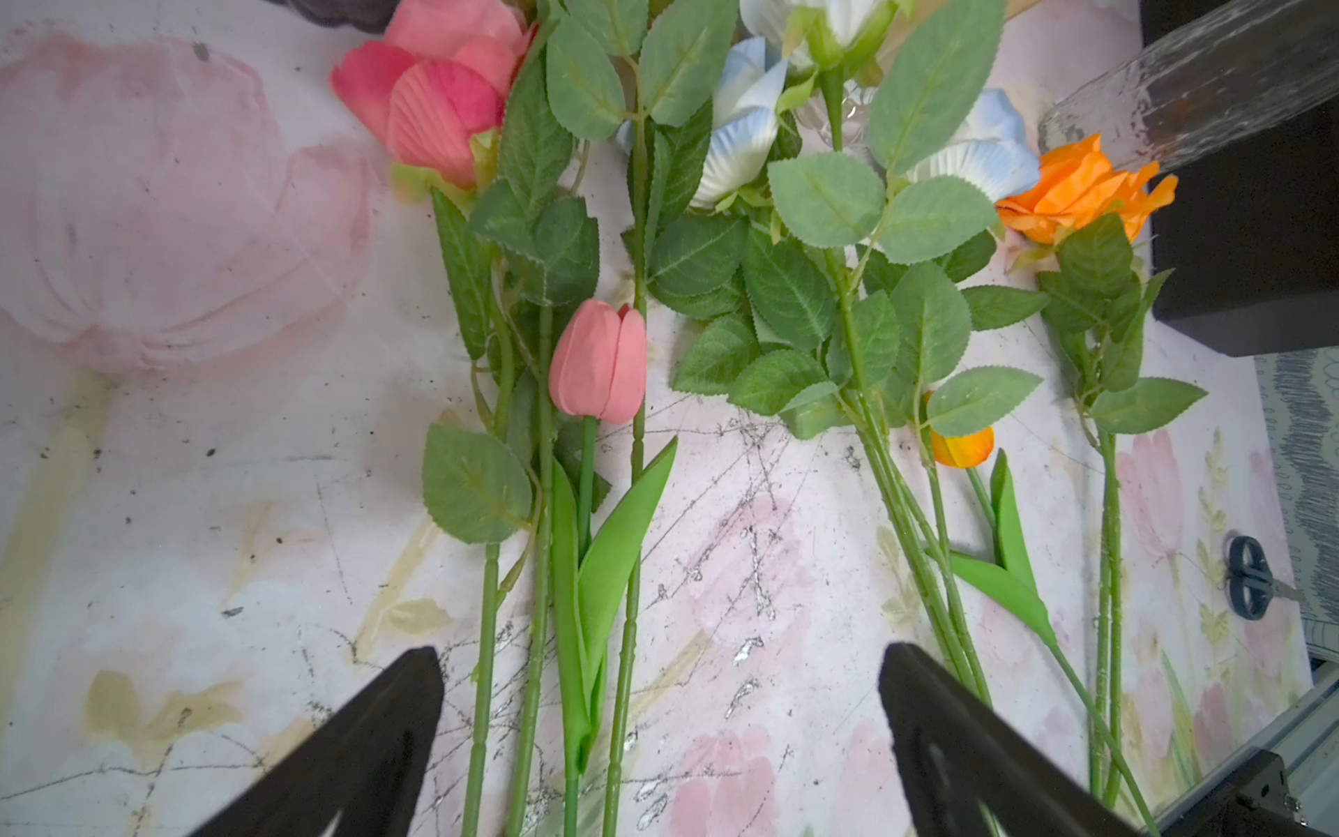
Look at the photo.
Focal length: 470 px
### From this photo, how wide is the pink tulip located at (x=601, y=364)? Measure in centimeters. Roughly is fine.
4

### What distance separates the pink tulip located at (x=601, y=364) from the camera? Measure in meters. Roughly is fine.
0.17

